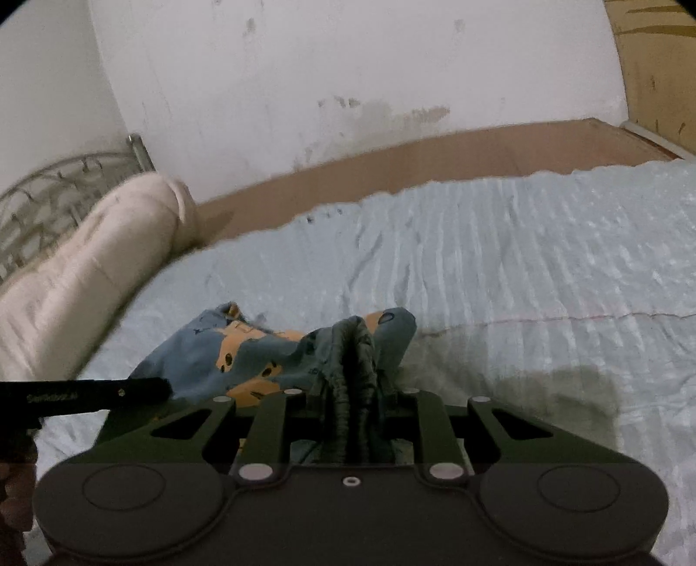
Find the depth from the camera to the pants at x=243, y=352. Along the camera's viewing axis, the pants at x=243, y=352 is 211 mm out.
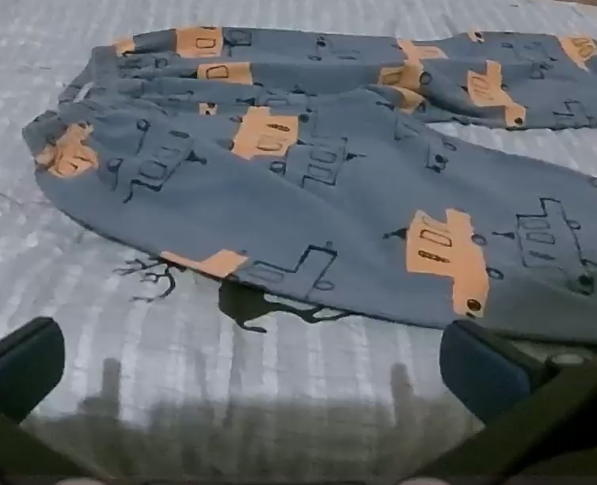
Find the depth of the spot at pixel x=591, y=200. Along the camera's viewing axis, the spot at pixel x=591, y=200 is 361 mm out.
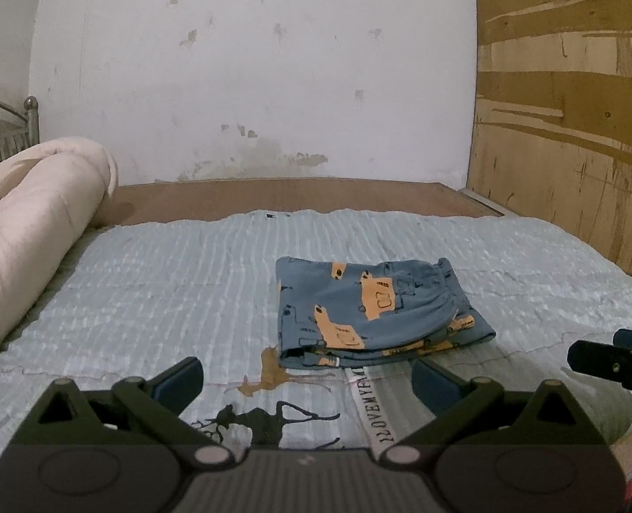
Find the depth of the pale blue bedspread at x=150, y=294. Along the camera's viewing axis, the pale blue bedspread at x=150, y=294 is 416 mm out.
